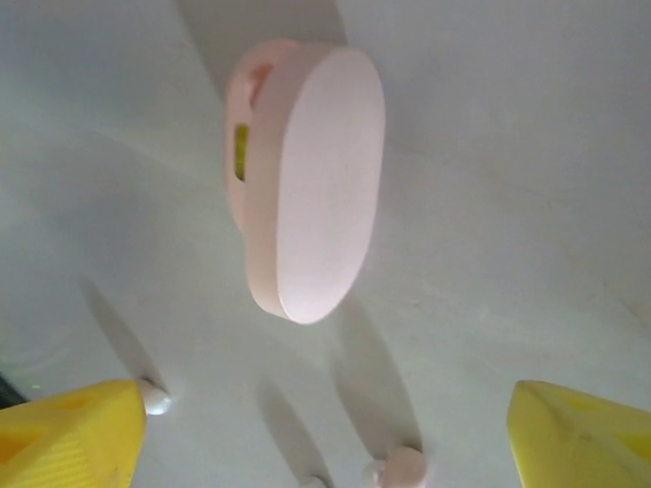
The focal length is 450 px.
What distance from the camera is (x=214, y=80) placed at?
5.74 inches

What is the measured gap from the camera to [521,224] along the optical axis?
4.31 inches

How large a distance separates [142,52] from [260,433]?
0.520 ft

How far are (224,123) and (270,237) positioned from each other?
79 millimetres

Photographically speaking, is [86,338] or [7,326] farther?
[7,326]

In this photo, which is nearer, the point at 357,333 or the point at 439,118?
the point at 439,118

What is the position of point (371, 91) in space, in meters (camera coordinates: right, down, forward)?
(0.010, -0.034, 0.099)

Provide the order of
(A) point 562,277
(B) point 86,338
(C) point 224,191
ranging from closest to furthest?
1. (A) point 562,277
2. (C) point 224,191
3. (B) point 86,338

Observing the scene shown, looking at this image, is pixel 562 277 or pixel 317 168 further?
pixel 562 277

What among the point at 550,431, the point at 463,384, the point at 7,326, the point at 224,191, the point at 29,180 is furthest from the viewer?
the point at 7,326

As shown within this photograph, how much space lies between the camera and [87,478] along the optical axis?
0.243ft

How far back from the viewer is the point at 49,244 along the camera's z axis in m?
0.242

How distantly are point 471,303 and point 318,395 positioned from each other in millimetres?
72

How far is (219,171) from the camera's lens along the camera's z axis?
0.157m

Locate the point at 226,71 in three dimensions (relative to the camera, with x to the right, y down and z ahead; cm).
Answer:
(-3.1, -5.5, 14.2)

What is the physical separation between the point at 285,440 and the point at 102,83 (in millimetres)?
162

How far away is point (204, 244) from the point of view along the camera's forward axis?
173 millimetres

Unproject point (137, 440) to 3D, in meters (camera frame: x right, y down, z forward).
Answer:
(-0.039, 0.041, 0.093)

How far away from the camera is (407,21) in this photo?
0.108 m

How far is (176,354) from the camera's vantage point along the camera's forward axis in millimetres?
209

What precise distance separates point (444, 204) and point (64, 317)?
0.783 feet

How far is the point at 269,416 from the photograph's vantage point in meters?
0.186

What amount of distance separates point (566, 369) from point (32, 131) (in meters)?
0.243
